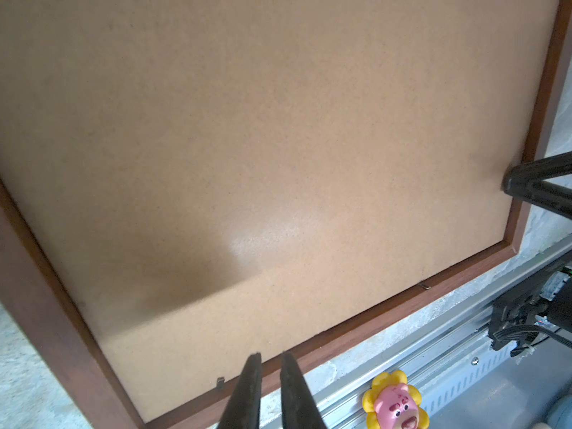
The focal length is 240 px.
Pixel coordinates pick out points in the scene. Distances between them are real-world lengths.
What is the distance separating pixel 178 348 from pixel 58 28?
134 mm

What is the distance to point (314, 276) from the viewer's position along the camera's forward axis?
15.0 cm

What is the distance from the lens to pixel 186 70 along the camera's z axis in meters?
0.093

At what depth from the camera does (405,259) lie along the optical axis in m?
0.183

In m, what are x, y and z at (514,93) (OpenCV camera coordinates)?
(0.161, -0.080, 0.182)

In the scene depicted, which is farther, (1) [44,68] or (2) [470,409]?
(2) [470,409]

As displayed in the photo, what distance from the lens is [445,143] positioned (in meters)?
0.165

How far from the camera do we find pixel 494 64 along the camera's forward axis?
0.543ft

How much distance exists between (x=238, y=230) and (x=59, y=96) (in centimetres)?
8.1

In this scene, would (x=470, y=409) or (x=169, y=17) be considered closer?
(x=169, y=17)

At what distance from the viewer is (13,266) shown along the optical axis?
8.1cm

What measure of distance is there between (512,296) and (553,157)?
0.539ft

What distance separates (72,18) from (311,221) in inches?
4.75

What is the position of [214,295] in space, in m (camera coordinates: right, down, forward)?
(-0.039, 0.041, 0.125)

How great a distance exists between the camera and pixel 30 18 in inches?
2.85

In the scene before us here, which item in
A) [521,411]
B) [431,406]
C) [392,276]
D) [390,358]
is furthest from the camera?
[521,411]

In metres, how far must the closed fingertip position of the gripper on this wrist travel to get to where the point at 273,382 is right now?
0.077

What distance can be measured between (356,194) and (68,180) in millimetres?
137

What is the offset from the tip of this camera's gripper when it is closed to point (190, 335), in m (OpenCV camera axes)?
(-0.047, 0.007, 0.034)

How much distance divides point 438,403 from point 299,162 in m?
0.342

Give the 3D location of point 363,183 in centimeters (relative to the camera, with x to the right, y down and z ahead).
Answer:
(4.5, -1.7, 14.6)

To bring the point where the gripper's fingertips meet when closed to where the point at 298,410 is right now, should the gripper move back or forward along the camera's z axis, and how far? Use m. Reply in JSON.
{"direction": "back", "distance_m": 0.030}

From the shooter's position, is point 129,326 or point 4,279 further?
point 129,326

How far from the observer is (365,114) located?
13.3 centimetres

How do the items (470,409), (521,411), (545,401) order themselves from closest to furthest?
(470,409)
(521,411)
(545,401)

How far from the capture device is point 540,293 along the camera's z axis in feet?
0.973

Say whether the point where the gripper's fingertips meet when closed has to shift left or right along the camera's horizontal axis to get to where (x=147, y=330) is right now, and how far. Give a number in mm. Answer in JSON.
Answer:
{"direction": "left", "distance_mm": 64}
